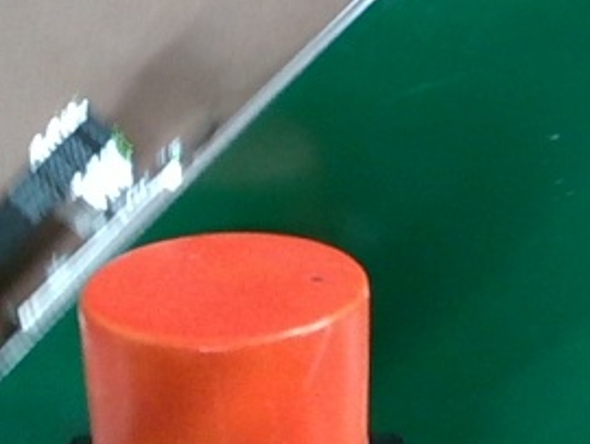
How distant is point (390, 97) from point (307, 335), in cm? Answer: around 6.1 centimetres
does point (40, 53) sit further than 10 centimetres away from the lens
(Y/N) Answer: Y
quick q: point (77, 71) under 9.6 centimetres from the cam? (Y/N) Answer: N
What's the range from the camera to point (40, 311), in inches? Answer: around 6.9 inches
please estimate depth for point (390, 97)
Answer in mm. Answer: around 161 millimetres
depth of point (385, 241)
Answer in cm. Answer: around 17.0 centimetres
